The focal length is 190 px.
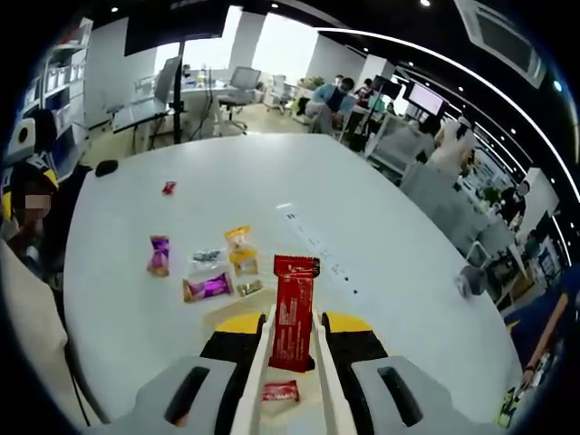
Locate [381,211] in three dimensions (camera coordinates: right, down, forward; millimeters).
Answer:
(297, -41, 600)

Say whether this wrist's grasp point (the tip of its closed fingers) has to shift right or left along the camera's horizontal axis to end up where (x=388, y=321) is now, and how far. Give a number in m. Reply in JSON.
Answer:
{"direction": "right", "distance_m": 0.187}

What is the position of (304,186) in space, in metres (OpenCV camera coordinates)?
(0.033, -0.114, 0.573)

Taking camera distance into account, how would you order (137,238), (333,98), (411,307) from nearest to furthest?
(137,238) → (411,307) → (333,98)

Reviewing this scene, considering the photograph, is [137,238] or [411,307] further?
[411,307]

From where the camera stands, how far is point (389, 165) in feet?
5.565

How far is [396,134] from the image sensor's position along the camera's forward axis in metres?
1.554

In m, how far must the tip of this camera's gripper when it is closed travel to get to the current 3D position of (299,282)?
0.019

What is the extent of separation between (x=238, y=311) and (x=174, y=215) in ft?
0.863

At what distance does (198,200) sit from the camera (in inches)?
16.63

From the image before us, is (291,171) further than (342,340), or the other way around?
(291,171)

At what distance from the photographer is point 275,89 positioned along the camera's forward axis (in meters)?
3.513

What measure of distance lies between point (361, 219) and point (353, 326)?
488 millimetres

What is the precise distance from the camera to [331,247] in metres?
0.431

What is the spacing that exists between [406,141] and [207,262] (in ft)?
6.447

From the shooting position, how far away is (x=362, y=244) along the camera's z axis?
18.29 inches

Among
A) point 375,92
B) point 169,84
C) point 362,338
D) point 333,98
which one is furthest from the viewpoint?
point 375,92

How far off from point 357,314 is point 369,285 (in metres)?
0.078

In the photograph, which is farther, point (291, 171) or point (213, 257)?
point (291, 171)

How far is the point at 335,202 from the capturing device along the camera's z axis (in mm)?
559

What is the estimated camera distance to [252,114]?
10.865ft

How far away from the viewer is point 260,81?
12.012 feet

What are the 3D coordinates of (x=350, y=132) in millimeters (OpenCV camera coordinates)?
(1138, -1816, 3408)

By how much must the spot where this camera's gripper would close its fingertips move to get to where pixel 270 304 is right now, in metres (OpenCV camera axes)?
(-0.048, 0.077, 0.165)

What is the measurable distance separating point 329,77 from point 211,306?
6.041 metres

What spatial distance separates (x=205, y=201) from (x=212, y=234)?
0.104 meters

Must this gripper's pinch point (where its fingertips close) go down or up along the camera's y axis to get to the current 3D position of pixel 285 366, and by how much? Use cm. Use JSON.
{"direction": "down", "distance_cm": 4.8}
